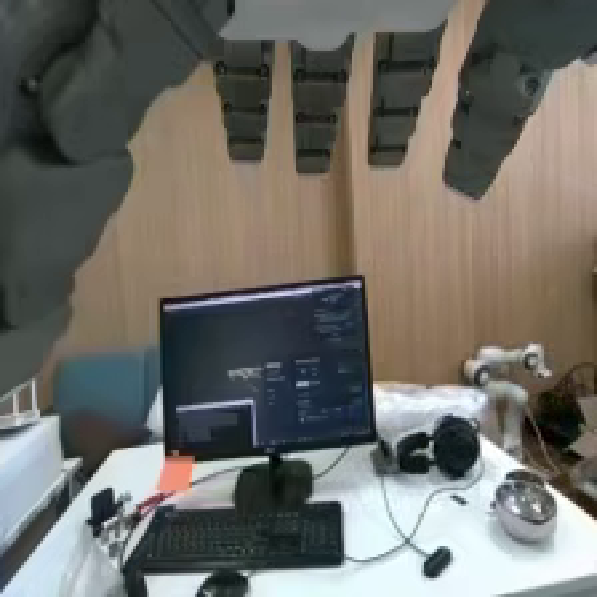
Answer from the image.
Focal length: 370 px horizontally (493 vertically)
[request] Along whichever side is longest, how long is the monitor at (267, 366)?
(a) 537 mm
(b) 335 mm
[reply] (a)
[request] Which one is more in the foreground, the monitor at (267, 366) or the white desk at (379, 574)?
(a) the white desk
(b) the monitor
[reply] (a)
